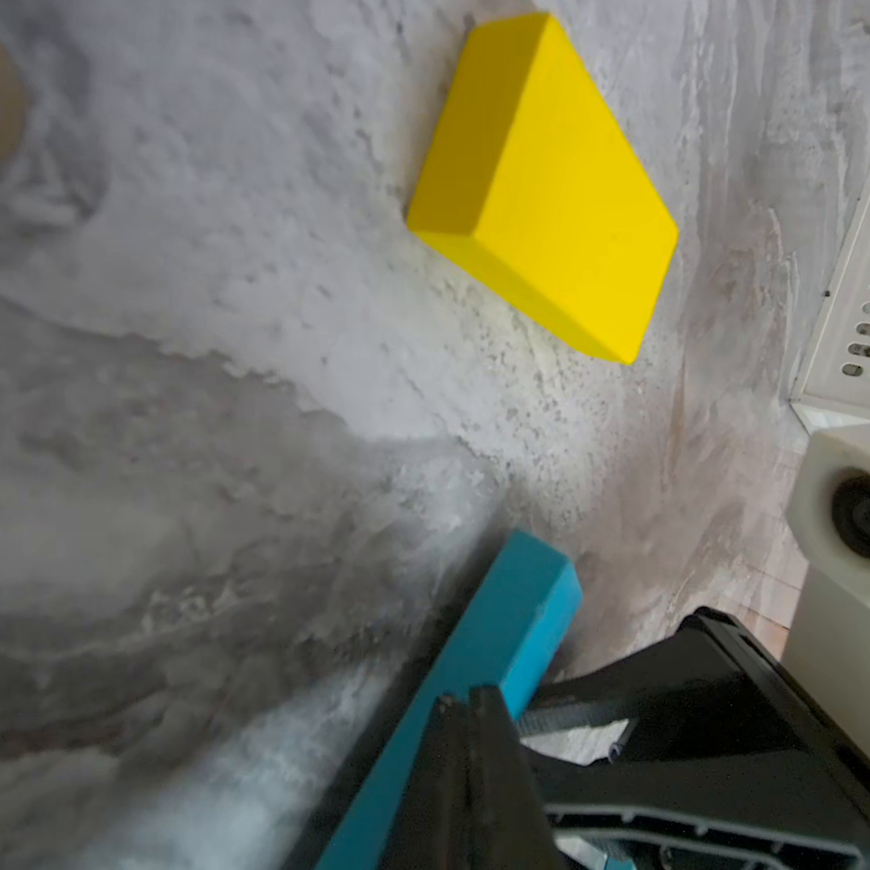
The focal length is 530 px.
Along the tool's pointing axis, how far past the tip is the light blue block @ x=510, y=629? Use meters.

0.015 meters.

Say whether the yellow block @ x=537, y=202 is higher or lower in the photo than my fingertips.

Higher.

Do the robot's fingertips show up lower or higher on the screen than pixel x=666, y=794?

Higher.

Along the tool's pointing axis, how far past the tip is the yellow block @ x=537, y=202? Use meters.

0.021 meters.

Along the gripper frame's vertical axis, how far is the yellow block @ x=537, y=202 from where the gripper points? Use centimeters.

7.9 centimeters up.

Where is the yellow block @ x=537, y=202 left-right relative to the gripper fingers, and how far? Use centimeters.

1.0 centimeters right.

